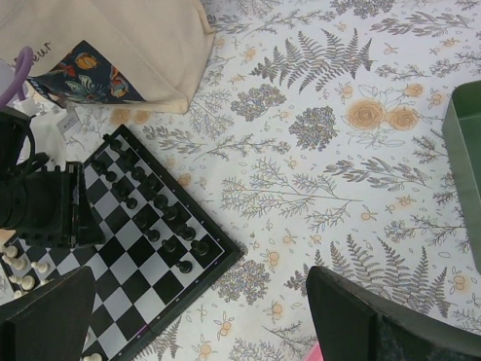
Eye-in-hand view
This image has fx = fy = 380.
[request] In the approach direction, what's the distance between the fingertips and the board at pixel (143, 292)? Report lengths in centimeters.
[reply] 16.2
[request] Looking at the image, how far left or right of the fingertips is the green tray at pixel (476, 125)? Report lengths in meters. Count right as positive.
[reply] +0.290
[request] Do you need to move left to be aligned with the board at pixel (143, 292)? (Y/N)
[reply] Y
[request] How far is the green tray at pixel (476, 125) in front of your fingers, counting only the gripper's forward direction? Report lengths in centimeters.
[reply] 25.6
